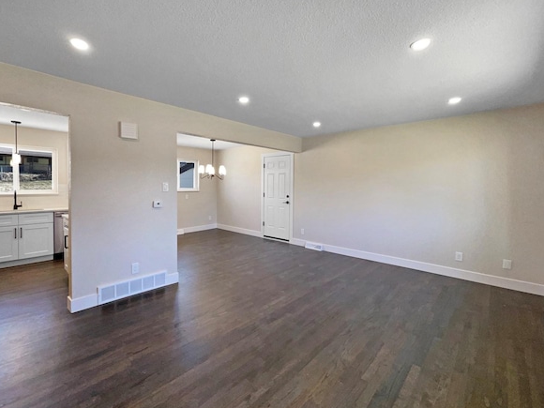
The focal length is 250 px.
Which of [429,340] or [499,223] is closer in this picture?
[429,340]

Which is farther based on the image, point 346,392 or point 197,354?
point 197,354

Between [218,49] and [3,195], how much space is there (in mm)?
5103

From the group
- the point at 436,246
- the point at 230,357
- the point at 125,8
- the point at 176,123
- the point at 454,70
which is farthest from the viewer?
the point at 436,246

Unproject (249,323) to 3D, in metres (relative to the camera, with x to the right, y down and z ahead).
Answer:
(-0.24, 1.23, 2.56)

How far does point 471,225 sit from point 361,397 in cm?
340

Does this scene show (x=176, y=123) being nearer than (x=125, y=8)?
No

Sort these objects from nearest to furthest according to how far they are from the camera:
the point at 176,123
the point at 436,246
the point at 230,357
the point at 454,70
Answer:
the point at 230,357
the point at 454,70
the point at 176,123
the point at 436,246

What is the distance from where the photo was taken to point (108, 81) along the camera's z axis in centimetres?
258

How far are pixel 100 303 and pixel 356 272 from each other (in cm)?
367

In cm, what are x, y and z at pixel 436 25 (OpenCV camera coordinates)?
(111, -120, 175)

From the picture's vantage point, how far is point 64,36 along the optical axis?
5.89 ft

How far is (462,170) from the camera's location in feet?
13.0

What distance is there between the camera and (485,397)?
1.75m

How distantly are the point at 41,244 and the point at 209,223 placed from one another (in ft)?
14.1

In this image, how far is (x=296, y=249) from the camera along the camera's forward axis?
5684mm

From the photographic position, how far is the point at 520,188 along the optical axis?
3.55 metres

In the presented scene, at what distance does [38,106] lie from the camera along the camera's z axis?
7.86 feet

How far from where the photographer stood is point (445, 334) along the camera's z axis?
2.49m

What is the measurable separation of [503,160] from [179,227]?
6990 mm

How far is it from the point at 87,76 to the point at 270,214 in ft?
15.9

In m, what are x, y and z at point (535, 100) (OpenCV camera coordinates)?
(3.27, -1.29, 3.29)

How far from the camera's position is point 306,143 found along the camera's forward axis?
19.2 feet
